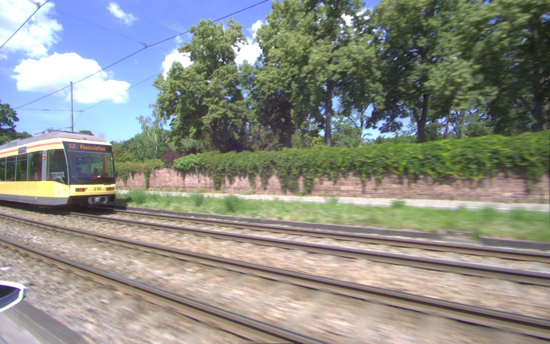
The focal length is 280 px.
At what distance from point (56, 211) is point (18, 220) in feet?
7.12

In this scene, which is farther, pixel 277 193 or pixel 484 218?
pixel 277 193

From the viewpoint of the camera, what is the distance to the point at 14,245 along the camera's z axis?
6.27m

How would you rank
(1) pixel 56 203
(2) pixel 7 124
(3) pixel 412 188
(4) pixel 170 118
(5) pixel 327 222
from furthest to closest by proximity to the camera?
(2) pixel 7 124 → (4) pixel 170 118 → (3) pixel 412 188 → (1) pixel 56 203 → (5) pixel 327 222

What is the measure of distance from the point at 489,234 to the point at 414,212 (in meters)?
2.09

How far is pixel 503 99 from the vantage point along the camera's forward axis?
13.7 metres

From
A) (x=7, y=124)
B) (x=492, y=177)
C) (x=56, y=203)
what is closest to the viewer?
(x=56, y=203)

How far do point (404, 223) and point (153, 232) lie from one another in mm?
6806

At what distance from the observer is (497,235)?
6053 millimetres

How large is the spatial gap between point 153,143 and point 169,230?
42508 mm

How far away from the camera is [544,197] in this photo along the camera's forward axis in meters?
11.5

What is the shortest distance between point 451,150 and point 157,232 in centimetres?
1288

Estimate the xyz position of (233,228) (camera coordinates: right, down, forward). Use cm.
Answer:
(-128, 149, 854)

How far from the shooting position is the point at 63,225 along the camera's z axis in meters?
8.60

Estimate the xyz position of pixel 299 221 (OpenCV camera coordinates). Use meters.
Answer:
(0.72, 1.29, 8.54)

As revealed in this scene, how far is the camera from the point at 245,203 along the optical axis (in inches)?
455

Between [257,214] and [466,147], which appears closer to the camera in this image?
[257,214]

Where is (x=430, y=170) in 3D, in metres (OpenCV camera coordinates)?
(7.45, -0.30, 13.49)

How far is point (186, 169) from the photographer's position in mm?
22534

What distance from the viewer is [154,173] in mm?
25025

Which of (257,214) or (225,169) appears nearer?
(257,214)

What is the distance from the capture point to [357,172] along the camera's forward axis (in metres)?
15.5

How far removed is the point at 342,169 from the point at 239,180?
7.59 meters
